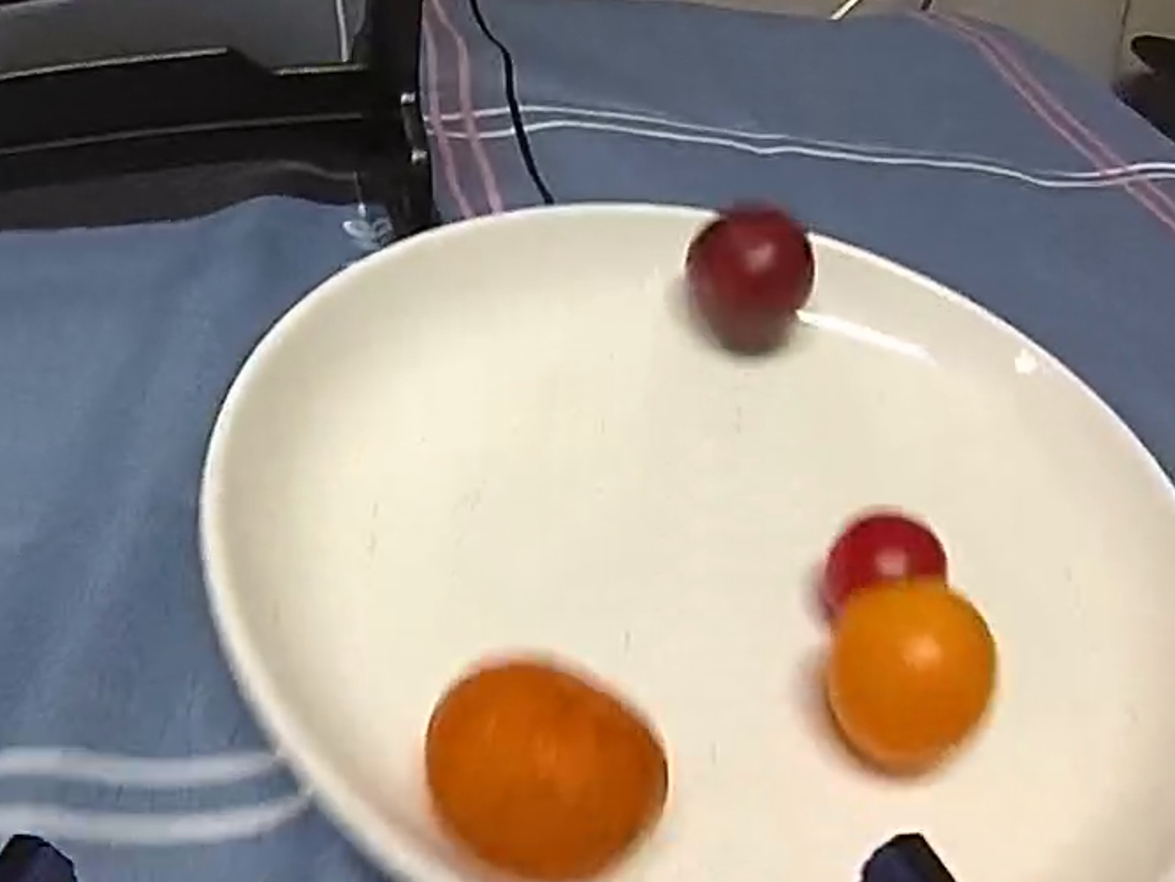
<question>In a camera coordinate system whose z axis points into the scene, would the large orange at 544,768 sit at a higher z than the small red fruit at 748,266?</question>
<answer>no</answer>
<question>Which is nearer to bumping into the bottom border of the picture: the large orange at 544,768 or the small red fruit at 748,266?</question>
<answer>the large orange</answer>
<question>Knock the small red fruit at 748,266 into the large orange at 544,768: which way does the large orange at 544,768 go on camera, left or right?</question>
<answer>left</answer>
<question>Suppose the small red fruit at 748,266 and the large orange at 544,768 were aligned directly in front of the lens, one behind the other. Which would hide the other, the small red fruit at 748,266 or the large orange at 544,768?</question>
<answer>the large orange</answer>
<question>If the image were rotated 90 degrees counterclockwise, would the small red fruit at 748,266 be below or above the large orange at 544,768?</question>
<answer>above</answer>
